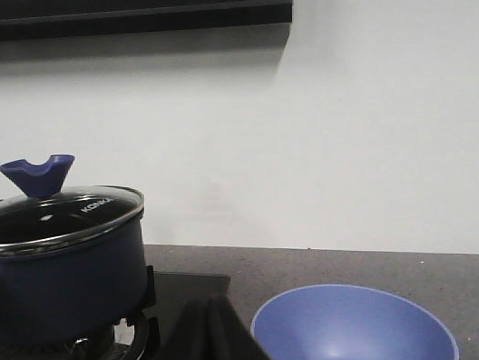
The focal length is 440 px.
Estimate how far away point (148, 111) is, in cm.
63.0
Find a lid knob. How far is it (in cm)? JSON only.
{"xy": [41, 181], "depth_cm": 38.1}
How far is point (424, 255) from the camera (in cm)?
61.6
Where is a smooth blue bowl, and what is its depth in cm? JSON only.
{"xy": [366, 352], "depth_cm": 40.7}
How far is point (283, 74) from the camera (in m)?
0.59
